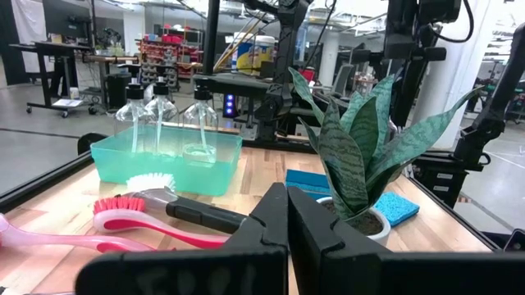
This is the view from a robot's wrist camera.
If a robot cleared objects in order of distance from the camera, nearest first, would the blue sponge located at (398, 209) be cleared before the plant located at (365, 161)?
no
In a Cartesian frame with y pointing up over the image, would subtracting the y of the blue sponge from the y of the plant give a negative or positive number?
positive
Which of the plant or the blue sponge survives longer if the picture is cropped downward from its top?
the blue sponge
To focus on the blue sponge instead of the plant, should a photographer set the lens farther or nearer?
farther
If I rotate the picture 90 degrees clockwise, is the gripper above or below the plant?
above
